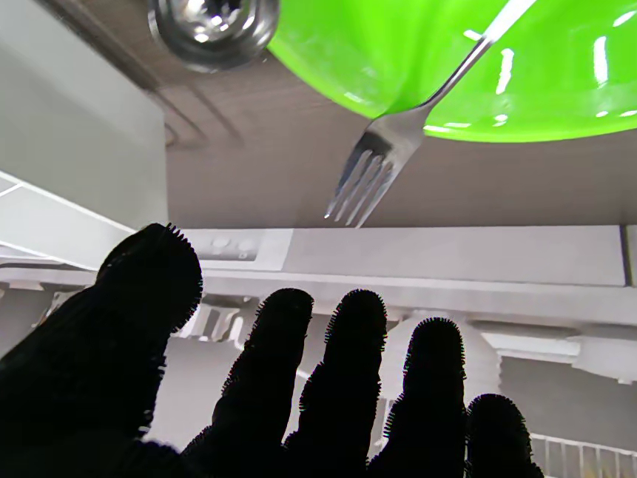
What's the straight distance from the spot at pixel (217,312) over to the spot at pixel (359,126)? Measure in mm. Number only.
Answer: 291
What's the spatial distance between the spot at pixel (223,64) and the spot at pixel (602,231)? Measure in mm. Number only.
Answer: 371
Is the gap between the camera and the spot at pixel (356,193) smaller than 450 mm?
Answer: yep
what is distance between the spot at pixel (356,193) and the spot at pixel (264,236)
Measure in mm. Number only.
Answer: 328
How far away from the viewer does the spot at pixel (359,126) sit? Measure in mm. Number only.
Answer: 271
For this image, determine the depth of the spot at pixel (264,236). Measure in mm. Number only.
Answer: 502
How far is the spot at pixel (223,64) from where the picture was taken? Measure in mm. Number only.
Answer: 111
